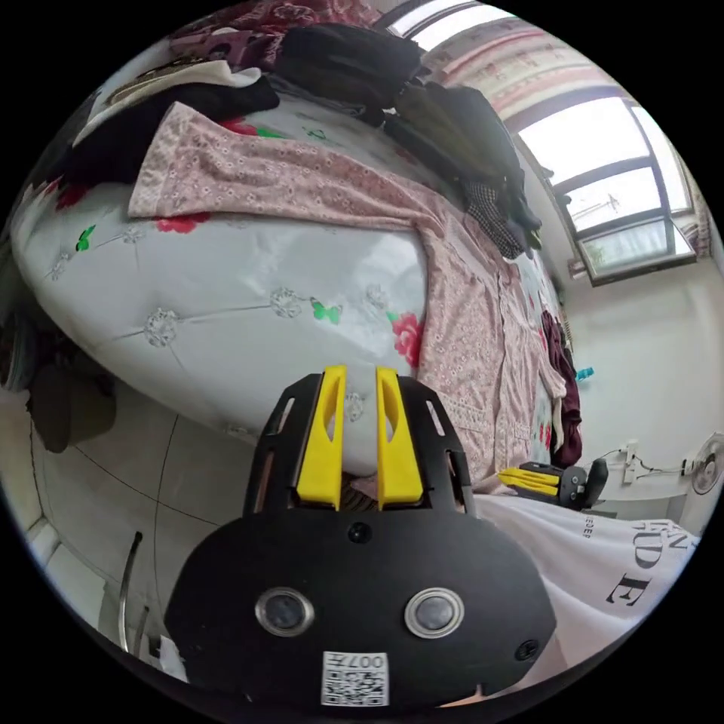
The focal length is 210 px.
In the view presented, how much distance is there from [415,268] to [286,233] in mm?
189

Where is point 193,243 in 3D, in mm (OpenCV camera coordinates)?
(-163, -120, 140)

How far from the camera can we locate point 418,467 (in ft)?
0.229

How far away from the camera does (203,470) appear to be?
64.5 cm

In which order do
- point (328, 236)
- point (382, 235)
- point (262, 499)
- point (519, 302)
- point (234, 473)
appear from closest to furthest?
point (262, 499), point (328, 236), point (382, 235), point (519, 302), point (234, 473)

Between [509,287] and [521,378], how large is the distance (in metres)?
0.259

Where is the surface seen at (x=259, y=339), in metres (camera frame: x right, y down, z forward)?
(-0.091, -0.026, 0.169)

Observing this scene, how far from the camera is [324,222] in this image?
0.222 meters

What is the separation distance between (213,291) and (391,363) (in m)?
0.198

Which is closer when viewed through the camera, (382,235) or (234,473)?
(382,235)

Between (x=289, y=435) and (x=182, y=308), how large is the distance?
0.513 feet

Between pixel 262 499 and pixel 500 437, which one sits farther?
pixel 500 437

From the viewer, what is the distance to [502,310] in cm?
43.1

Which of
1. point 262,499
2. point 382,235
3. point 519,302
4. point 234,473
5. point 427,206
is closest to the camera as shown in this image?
point 262,499

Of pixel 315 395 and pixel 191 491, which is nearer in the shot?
pixel 315 395

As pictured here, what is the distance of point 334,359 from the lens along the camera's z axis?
20.7 centimetres

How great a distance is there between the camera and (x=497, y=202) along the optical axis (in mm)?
398

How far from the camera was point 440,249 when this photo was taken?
0.315 metres

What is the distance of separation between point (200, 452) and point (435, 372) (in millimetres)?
893

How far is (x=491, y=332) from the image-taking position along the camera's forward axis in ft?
1.277

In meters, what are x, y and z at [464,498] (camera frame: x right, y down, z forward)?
(0.034, 0.044, 0.060)

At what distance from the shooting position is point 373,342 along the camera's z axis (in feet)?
0.775

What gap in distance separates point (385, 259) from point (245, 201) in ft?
0.613
